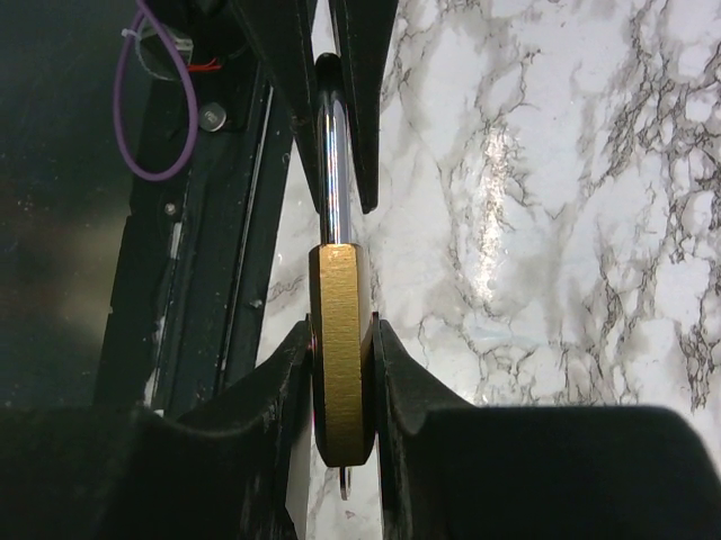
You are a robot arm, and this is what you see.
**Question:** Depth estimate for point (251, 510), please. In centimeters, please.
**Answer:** Approx. 7 cm.

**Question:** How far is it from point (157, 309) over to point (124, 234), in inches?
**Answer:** Approx. 3 in.

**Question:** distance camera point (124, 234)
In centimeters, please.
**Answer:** Approx. 45 cm.

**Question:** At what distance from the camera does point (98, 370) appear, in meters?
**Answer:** Approx. 0.44 m.

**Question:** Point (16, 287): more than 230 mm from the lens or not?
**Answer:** Yes.

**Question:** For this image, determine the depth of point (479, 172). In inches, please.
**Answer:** Approx. 16 in.

